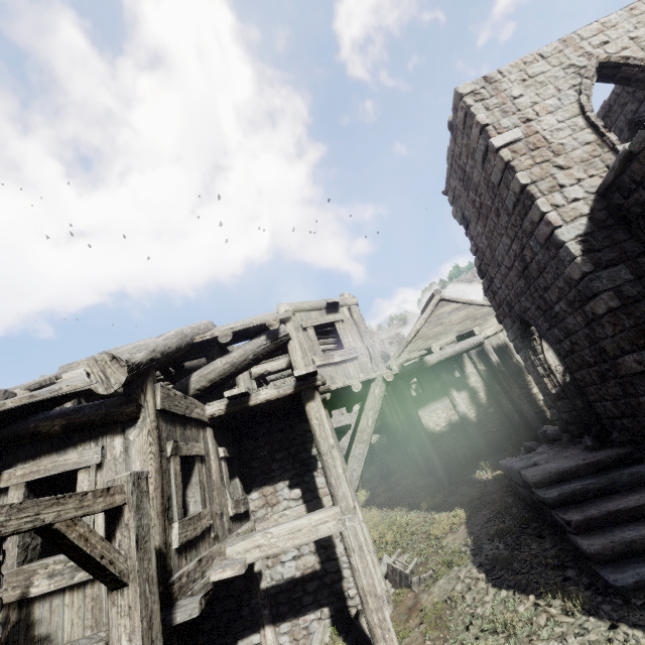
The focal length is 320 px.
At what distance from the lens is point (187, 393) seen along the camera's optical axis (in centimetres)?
716

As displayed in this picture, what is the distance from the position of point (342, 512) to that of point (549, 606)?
375 cm

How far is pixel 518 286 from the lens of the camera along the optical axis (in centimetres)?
981

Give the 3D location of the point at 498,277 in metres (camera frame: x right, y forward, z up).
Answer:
(5.99, 10.98, 1.53)

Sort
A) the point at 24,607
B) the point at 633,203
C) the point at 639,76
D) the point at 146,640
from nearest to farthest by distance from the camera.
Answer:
1. the point at 146,640
2. the point at 24,607
3. the point at 633,203
4. the point at 639,76

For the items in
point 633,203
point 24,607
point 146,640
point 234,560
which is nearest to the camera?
point 146,640

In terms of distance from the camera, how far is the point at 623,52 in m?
7.87

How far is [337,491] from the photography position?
6398 millimetres

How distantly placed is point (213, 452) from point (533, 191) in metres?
9.22

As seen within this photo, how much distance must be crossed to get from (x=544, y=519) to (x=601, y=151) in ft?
28.9

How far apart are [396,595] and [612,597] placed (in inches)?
177

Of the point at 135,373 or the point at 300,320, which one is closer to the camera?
the point at 135,373

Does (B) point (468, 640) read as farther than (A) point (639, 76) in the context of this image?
No

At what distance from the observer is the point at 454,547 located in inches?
350

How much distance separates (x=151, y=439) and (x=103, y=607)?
1.88 meters

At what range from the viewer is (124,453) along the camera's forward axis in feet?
14.9

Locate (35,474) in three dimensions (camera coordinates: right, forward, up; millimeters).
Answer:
(-3893, 4379, -2059)

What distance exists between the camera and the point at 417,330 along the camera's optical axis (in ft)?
60.3

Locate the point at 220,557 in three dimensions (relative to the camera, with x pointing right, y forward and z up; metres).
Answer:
(-1.81, 5.72, -4.17)

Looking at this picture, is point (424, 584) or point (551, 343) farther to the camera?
point (551, 343)

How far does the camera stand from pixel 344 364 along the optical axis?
989 cm

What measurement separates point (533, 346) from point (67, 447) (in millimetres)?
12337

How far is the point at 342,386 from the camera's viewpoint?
9570 mm
